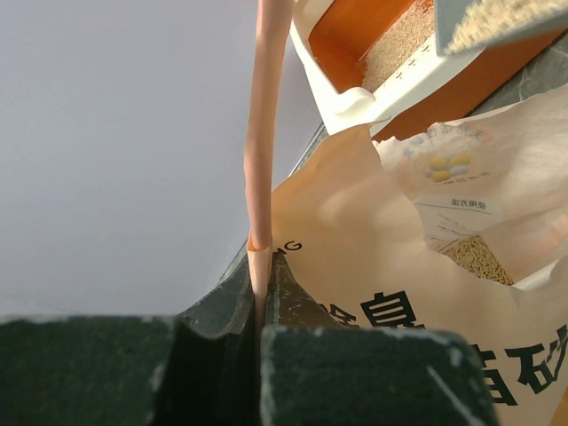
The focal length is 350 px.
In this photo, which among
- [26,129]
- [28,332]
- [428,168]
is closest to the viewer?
[28,332]

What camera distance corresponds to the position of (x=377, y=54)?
0.597 metres

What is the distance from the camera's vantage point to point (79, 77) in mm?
544

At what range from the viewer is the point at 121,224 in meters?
0.668

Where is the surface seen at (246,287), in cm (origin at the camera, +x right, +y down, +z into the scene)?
(-1.0, 2.0, 9.9)

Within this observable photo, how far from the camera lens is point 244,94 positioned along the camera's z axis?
2.082ft

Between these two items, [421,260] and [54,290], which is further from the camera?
[54,290]

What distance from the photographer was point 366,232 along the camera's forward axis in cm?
14.1

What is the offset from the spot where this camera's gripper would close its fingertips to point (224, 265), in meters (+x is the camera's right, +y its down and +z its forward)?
(-0.124, 0.096, 0.632)

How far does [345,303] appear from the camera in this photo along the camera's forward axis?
0.147 metres

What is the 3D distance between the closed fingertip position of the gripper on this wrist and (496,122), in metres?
0.131

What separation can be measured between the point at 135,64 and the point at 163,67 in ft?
0.144

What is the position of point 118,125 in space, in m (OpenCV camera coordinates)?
(-0.282, -0.154, 0.592)

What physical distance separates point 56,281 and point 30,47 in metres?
0.421

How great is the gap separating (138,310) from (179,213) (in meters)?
0.250

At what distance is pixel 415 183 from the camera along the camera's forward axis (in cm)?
18.8

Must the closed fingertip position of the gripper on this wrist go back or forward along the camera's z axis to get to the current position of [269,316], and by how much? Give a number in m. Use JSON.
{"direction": "back", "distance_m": 0.068}

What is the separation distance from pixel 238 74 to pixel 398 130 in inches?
13.56

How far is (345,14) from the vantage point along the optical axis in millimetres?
597

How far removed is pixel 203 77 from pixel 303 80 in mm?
188

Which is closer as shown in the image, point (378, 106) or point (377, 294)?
point (377, 294)

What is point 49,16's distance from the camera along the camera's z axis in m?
0.500

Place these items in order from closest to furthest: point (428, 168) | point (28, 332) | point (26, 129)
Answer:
point (28, 332)
point (428, 168)
point (26, 129)

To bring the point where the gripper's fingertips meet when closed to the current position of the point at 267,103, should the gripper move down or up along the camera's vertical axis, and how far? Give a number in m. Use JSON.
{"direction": "up", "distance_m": 0.045}

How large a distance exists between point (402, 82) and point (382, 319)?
25.8cm

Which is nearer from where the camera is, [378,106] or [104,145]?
[378,106]

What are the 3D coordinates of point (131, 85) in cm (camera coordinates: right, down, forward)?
(-25.1, -21.5, 57.2)
